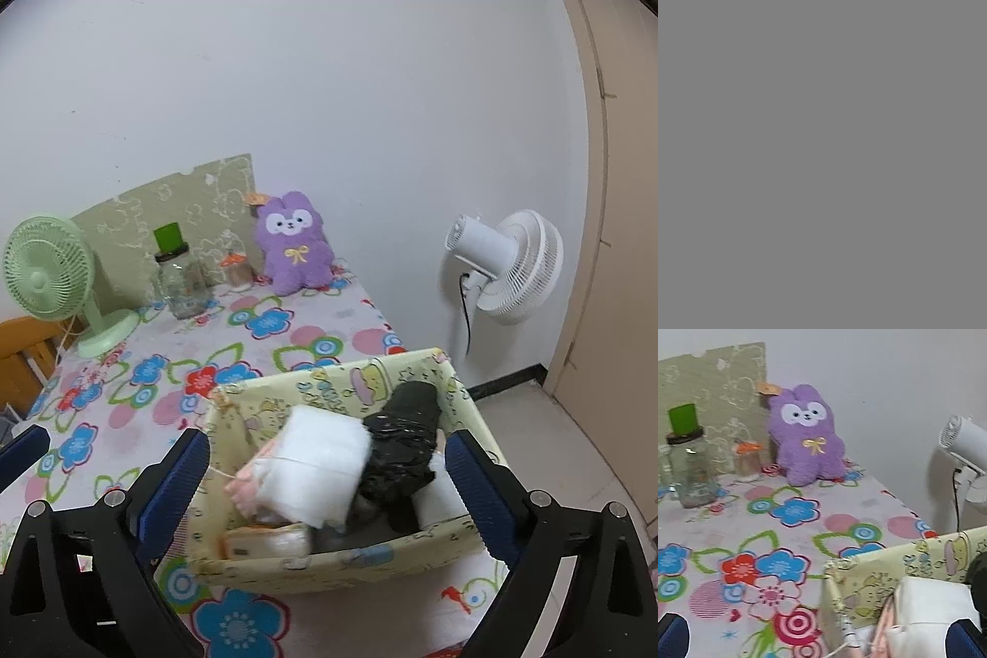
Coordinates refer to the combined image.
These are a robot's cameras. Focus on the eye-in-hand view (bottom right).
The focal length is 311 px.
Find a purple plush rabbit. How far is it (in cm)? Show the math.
Position in the image: (807, 433)
Edge pixels: (775, 442), (834, 430)
Apparent size = sqrt((834 - 775)^2 + (442 - 430)^2) = 60 px
Real size: about 12.1 cm
Distance from the camera = focal length * real size / apparent size = 311 * 12.1 / 60 = 62.7 cm
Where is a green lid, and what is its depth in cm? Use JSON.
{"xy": [683, 419], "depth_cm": 47.9}
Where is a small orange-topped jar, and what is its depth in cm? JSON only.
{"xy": [747, 461], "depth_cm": 60.2}
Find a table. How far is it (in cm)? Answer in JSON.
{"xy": [722, 579], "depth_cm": 38.2}
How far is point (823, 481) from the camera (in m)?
0.603
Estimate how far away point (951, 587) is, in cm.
23.5
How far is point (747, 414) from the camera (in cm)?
63.4
